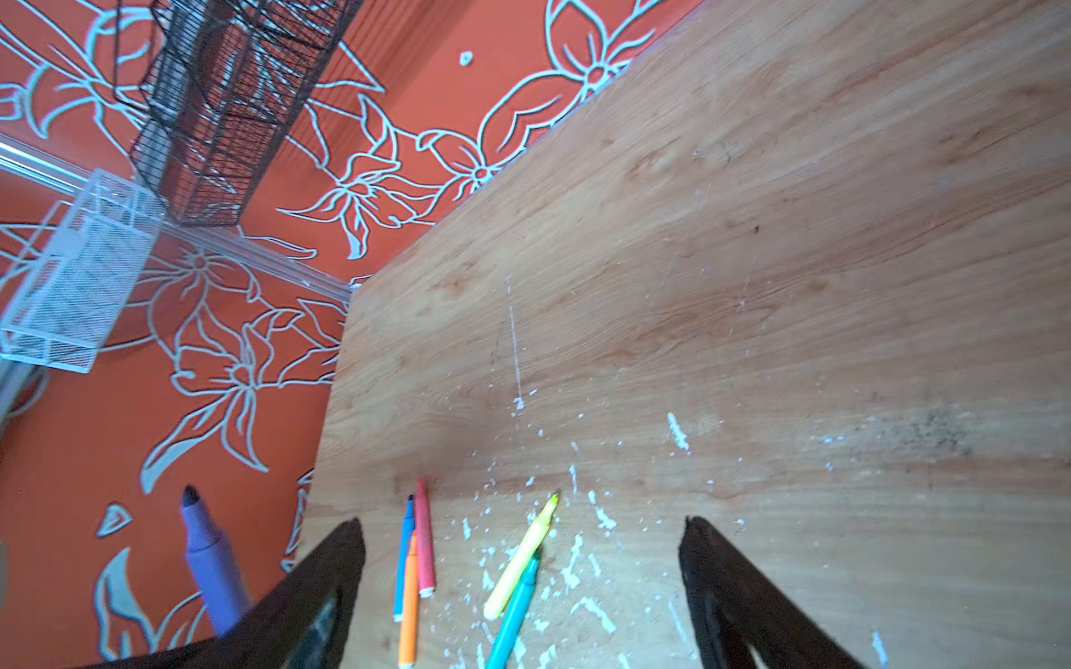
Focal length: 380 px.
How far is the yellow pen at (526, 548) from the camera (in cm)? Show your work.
Real span ≈ 12.8 cm
Edges: (487, 618), (559, 491)
Apparent span = √((559 - 487)² + (618 - 491)²) = 146 px
Depth = focal length · real span / apparent span = 380 · 12.8 / 146 = 33.3 cm
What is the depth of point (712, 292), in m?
0.305
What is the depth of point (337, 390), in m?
0.791
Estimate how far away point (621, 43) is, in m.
0.475
